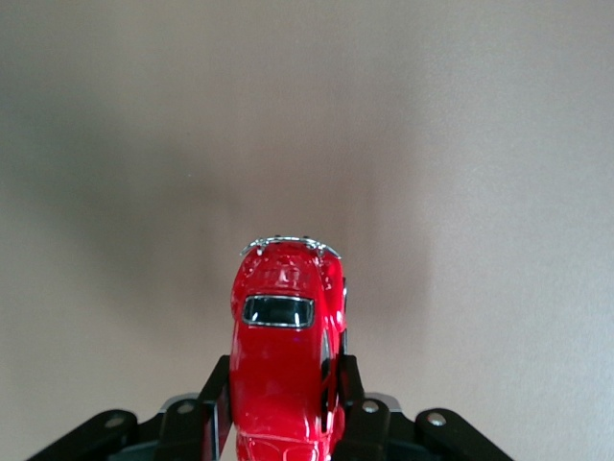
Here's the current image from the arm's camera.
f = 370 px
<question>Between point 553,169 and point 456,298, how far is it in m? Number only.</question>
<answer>0.067</answer>
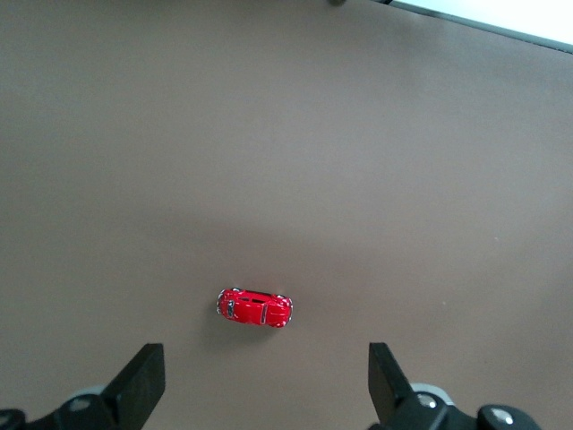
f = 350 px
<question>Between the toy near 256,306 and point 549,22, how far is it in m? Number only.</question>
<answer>0.584</answer>
